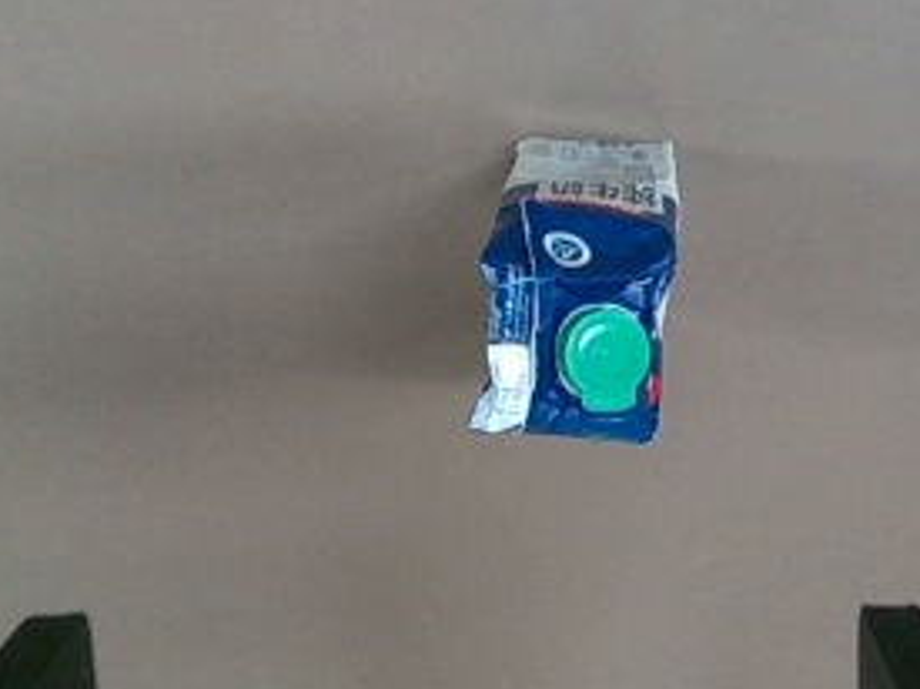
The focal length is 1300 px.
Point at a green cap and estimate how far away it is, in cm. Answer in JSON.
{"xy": [603, 352], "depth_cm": 44.8}
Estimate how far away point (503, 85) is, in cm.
63.0
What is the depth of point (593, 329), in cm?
44.9
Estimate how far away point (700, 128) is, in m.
0.630
